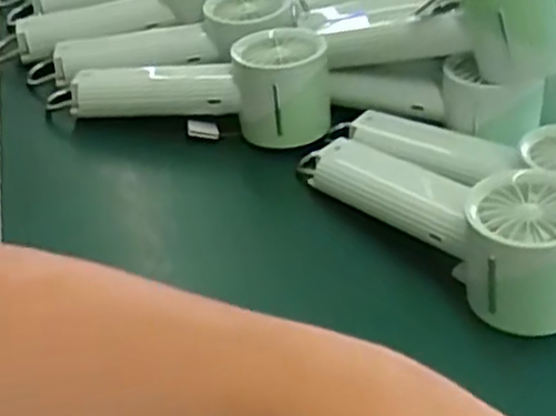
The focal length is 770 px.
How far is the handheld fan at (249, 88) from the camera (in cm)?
52.4
